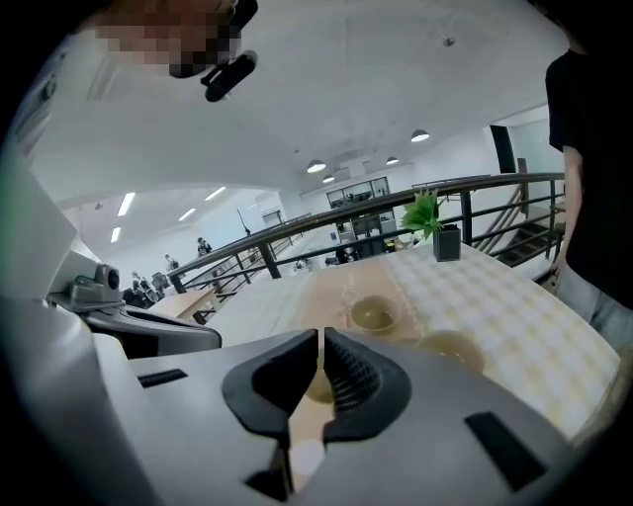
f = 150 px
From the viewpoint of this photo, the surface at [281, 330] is 41.1cm away.
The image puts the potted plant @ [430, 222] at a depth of 39.3cm.
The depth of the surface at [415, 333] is 26.8cm.
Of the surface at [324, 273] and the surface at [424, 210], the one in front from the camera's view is the surface at [424, 210].
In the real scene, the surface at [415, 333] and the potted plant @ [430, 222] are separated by 32.4cm, point to point.
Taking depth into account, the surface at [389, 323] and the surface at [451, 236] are 38.0cm apart.
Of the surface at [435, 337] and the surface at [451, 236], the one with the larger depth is the surface at [451, 236].
